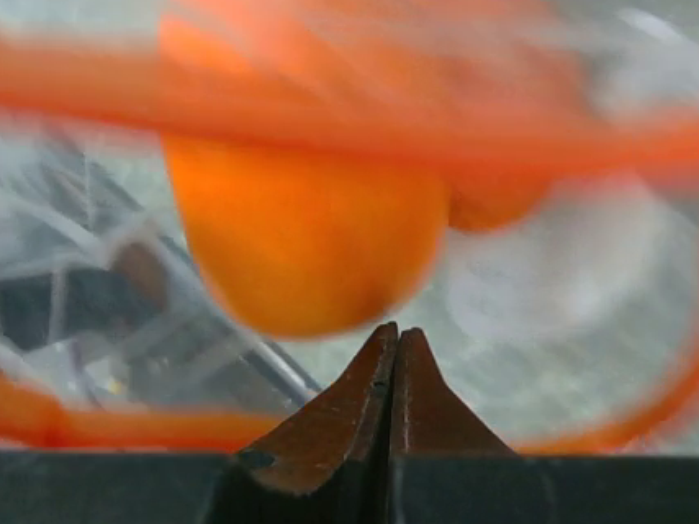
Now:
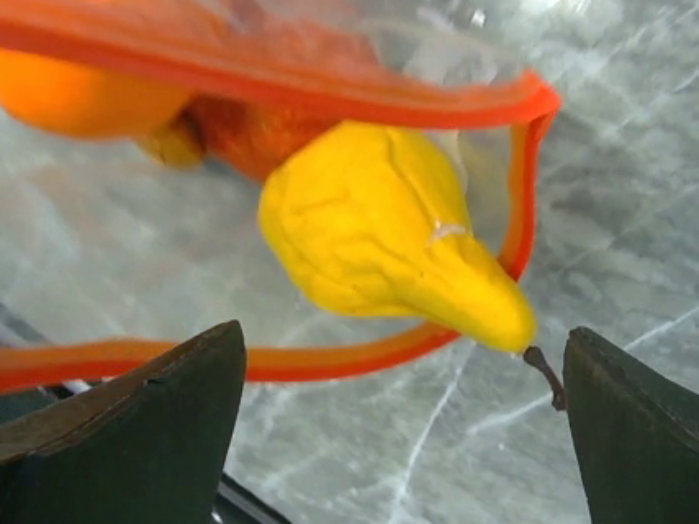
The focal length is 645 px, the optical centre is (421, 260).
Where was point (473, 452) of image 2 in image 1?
hidden
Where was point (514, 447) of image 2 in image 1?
out of view
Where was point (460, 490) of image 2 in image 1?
out of view
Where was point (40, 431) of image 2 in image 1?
on the gripper
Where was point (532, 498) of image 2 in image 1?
out of view
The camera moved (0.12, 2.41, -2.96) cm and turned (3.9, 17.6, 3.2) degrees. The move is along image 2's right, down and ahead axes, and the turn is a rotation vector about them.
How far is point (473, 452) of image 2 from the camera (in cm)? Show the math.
Match in image 1: hidden, so can't triangulate
Depth by eye ≈ 29.0 cm
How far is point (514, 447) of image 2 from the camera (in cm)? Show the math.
Match in image 1: out of view, so can't triangulate
Depth by eye ≈ 28.3 cm
